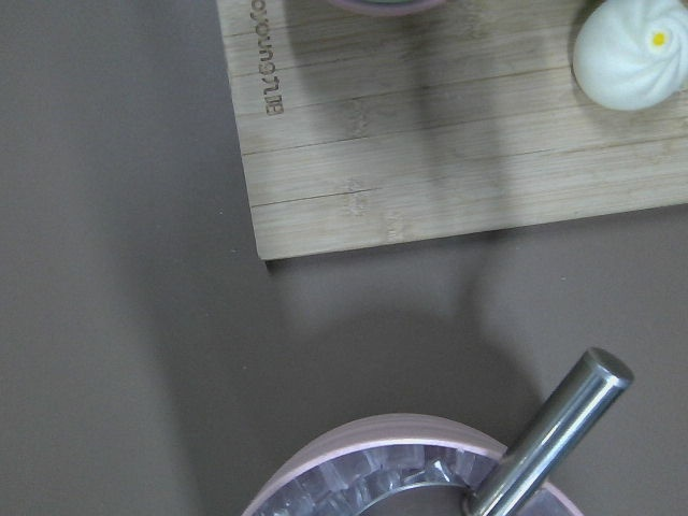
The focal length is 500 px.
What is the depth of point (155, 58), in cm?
30.7
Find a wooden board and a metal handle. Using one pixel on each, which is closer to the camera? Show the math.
Wooden board: pixel (453, 140), depth ≈ 28.9 cm
Metal handle: pixel (548, 434), depth ≈ 20.0 cm
Compare the depths: 20.0 < 28.9
Closer: metal handle
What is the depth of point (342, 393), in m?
0.33
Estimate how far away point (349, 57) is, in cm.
28.5
